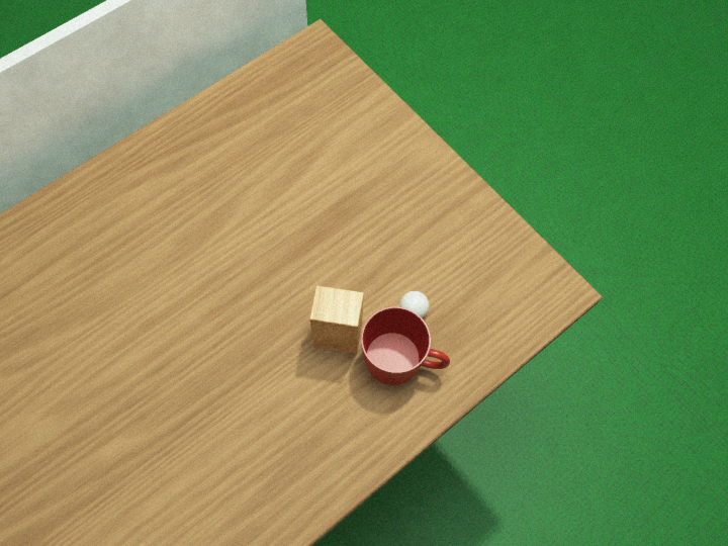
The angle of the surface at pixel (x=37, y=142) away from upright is 0 degrees.
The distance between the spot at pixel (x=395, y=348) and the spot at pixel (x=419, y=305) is 6.7 cm.
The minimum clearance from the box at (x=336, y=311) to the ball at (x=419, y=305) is 5.3 cm.
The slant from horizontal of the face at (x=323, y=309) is 0 degrees.
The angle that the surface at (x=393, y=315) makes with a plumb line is 4 degrees.
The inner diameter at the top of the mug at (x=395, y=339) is 8.3 cm.
